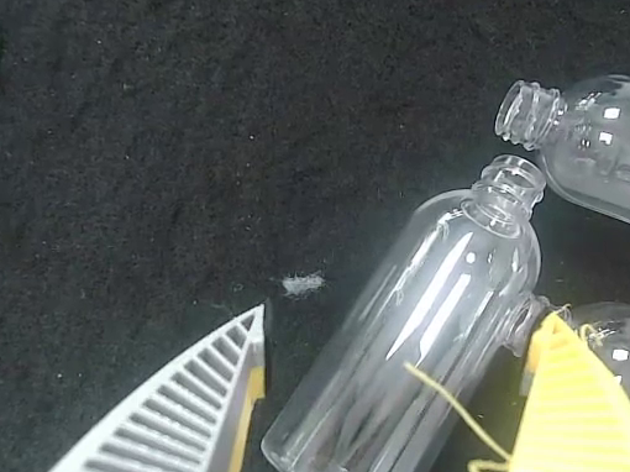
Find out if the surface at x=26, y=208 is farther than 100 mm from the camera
Yep.

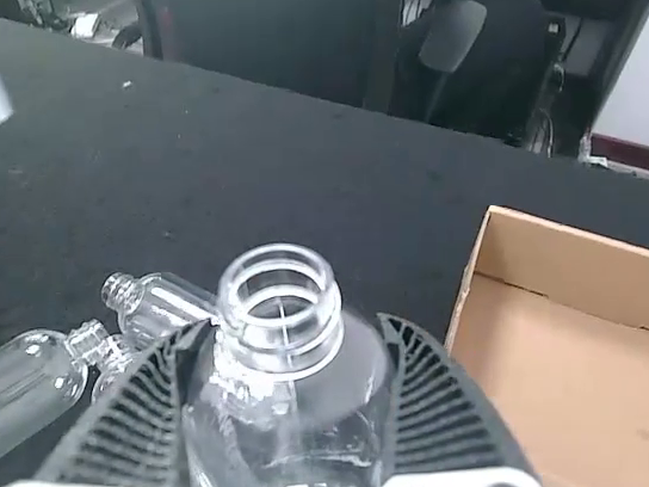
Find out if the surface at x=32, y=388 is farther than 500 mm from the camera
Nope.

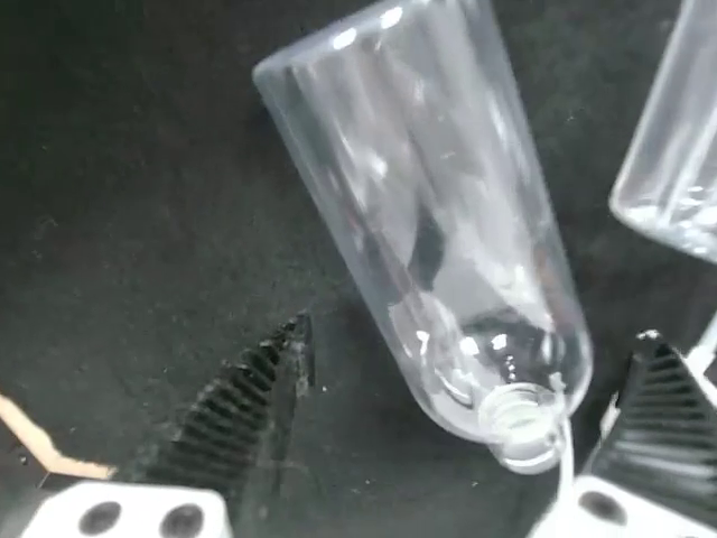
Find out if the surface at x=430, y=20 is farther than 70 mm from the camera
Yep.

